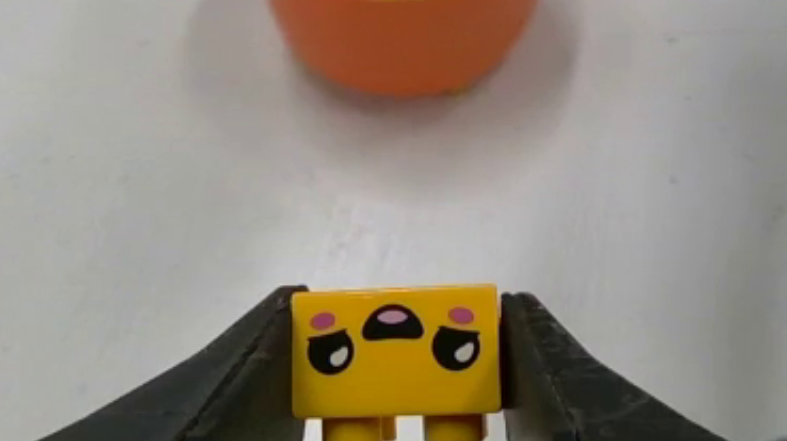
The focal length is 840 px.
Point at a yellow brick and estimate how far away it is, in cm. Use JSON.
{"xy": [395, 350], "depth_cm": 12.7}
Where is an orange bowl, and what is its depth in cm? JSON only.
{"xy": [384, 45], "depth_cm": 38.5}
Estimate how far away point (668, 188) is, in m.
0.419
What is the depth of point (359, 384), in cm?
12.6
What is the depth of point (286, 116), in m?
0.445
